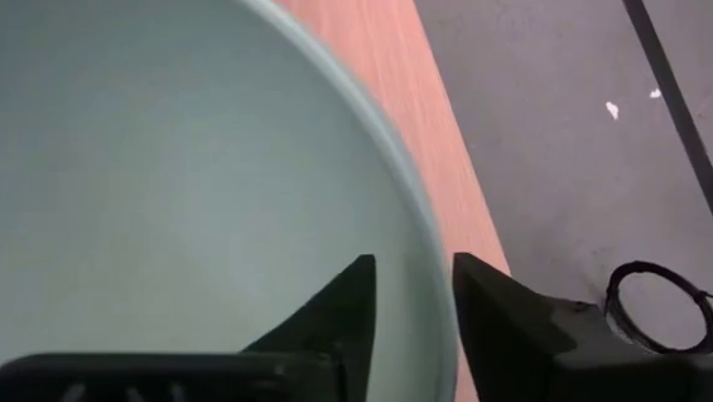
If you measured from the camera, would the surface at (684, 8) or the surface at (512, 389) be closer?
a: the surface at (684, 8)
b: the surface at (512, 389)
b: the surface at (512, 389)
If you measured from the camera, would the surface at (698, 42) or the surface at (680, 302) be closer?
a: the surface at (680, 302)
b: the surface at (698, 42)
a: the surface at (680, 302)
What depth does the camera see the surface at (576, 159) at?
a: 1.3 m
b: 0.3 m
c: 0.1 m
d: 0.6 m
a: 1.3 m
Tell me if the surface at (483, 120) is nearer to the camera than 0.9 m.
a: No
b: Yes
a: No
please estimate depth for the surface at (687, 170)
a: 1.3 m
b: 2.6 m
a: 1.3 m
How far is the surface at (512, 389) located from the surface at (698, 42)?
a: 3.5 m
b: 1.8 m
b: 1.8 m
